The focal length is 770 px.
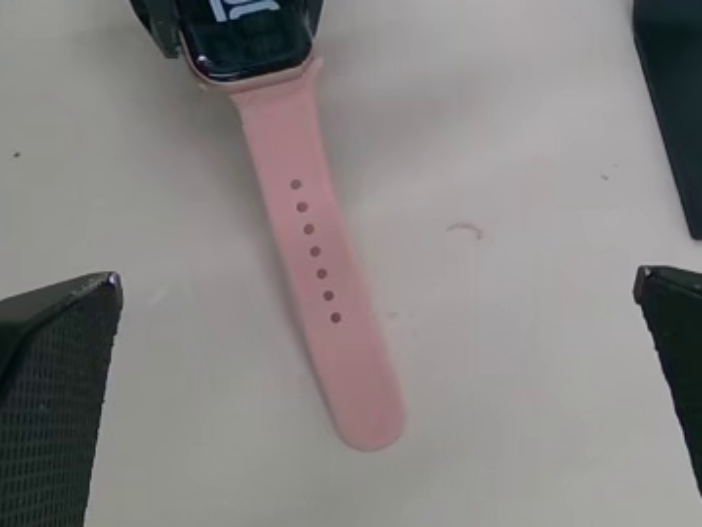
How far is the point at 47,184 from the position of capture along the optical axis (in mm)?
236

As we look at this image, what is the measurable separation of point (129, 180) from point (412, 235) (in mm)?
91

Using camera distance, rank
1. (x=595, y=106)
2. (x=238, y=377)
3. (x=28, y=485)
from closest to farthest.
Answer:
1. (x=28, y=485)
2. (x=238, y=377)
3. (x=595, y=106)

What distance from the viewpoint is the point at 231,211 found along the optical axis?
0.784 feet

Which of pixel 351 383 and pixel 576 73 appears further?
pixel 576 73

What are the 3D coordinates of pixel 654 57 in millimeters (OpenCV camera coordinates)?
(116, -79, 295)

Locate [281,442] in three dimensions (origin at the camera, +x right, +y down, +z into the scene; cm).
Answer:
(-1.9, 4.8, 21.1)

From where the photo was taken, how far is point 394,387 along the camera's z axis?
221 mm

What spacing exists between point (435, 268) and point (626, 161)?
8.7 cm

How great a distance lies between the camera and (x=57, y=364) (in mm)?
78

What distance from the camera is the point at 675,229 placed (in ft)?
0.87

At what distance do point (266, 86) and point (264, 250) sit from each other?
0.182 ft

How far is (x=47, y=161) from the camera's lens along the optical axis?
0.24 meters

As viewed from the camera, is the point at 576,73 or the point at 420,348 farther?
the point at 576,73

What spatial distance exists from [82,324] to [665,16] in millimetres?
286

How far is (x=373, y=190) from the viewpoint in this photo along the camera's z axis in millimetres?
248

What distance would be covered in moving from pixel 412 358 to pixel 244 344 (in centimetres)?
4.9

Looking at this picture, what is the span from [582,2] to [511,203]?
107 millimetres

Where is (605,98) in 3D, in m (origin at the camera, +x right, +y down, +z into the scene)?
(0.094, -0.061, 0.287)

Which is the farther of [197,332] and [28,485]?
[197,332]

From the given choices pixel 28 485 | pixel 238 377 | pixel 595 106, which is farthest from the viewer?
pixel 595 106

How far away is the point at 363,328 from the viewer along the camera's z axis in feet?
0.74

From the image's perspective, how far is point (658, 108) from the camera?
11.24 inches
